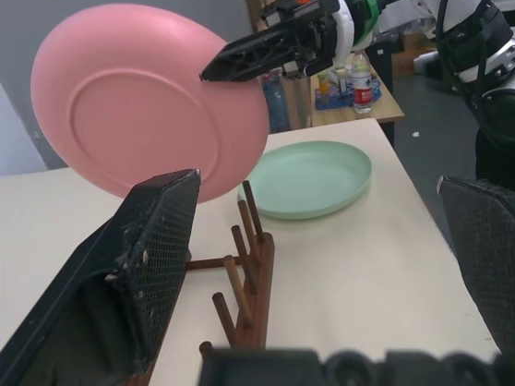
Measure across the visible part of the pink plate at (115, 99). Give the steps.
Real span ≈ 15.8 cm
Edges: (31, 93), (266, 110)
Apparent span = √((266 − 31)² + (110 − 93)²) = 236 px
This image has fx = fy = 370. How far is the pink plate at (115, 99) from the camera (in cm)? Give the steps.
Depth = focal length × real span ÷ apparent span = 370 × 15.8 ÷ 236 = 24.8 cm
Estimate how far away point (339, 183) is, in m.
0.510
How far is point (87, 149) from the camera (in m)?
0.260
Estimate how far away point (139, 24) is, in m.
0.223
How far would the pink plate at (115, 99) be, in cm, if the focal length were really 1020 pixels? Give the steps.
Depth = focal length × real span ÷ apparent span = 1020 × 15.8 ÷ 236 = 68.3 cm
